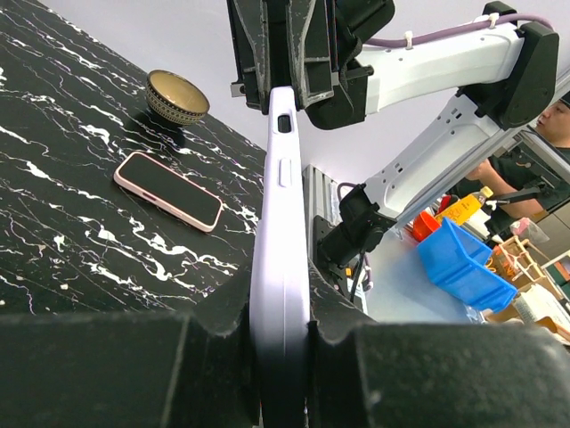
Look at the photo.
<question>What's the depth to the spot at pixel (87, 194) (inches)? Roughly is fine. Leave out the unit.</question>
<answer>16</answer>
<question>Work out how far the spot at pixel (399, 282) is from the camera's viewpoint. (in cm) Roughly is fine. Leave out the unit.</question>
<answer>76</answer>
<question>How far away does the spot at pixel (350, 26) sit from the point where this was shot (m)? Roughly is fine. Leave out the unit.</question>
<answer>0.31</answer>
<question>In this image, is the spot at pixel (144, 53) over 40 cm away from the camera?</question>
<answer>Yes.</answer>
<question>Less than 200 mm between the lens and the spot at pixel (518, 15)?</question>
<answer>No.</answer>
